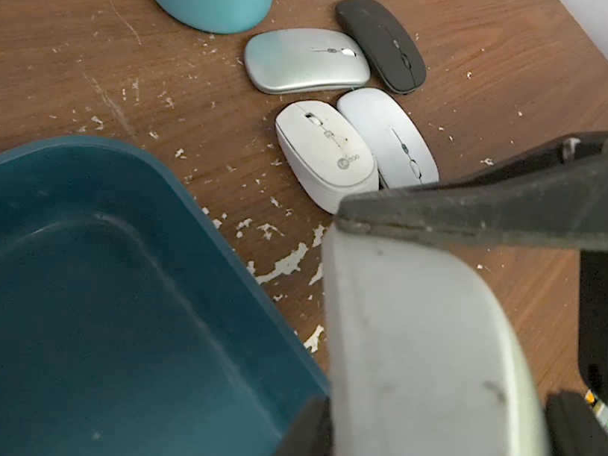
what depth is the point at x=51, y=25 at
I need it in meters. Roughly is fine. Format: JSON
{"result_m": 0.39}
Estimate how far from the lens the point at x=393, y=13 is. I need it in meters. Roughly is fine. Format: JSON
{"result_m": 0.50}
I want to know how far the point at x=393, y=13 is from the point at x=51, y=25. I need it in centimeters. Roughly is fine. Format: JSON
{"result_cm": 30}
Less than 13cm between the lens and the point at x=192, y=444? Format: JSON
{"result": false}
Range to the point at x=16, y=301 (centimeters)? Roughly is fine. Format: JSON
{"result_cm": 31}
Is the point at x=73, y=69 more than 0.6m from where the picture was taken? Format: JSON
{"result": false}
